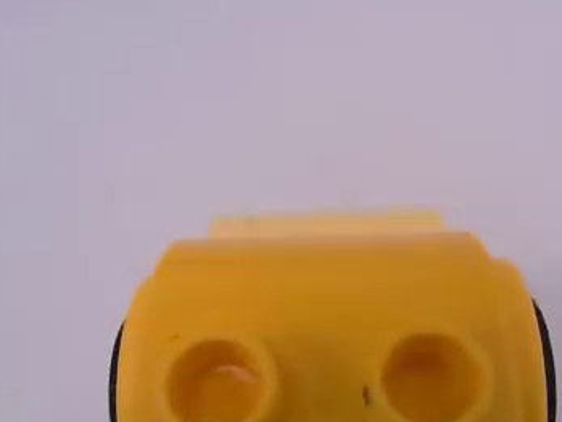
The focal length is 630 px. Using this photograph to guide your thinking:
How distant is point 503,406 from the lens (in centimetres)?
6.3

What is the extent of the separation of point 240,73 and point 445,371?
12.2 centimetres

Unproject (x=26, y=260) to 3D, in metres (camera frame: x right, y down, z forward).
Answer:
(-0.061, 0.012, 0.158)

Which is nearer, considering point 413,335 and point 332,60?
point 413,335

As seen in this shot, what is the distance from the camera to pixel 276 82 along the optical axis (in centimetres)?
16.9

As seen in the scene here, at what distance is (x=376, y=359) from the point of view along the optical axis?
0.213ft

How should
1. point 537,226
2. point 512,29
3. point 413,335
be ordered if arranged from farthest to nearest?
point 512,29 → point 537,226 → point 413,335

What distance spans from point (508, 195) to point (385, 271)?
91 millimetres

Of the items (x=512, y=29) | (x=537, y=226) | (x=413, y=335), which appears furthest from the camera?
(x=512, y=29)

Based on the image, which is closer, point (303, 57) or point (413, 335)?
point (413, 335)

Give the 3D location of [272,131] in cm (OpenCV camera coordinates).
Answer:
(-0.2, -2.0, 16.4)

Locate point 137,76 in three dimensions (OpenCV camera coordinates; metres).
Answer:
(-0.037, -0.035, 0.174)

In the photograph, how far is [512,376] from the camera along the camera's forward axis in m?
0.064

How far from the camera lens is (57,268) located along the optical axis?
6.17 inches

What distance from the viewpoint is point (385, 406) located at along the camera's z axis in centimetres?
6.1

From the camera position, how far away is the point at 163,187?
0.161 meters

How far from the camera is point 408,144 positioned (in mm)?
158

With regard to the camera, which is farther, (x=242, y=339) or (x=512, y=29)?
(x=512, y=29)

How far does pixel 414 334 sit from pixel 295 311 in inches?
0.52

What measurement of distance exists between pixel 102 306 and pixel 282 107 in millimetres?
66

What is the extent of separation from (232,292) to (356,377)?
1.7 centimetres

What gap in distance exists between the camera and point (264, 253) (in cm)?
7.4

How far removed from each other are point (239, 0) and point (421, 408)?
0.463 ft
